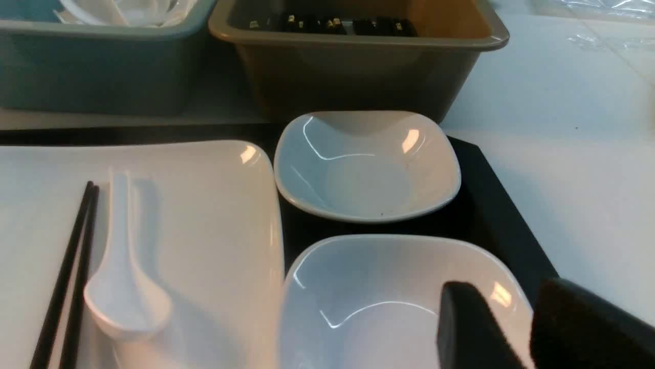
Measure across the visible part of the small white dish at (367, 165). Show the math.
Actual span ≈ 12.8 cm
Opposite edges: (274, 167), (459, 167)
Span in the image = 459 - 274 = 185 px
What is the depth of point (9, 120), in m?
0.399
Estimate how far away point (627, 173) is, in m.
0.383
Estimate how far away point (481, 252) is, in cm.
26.0
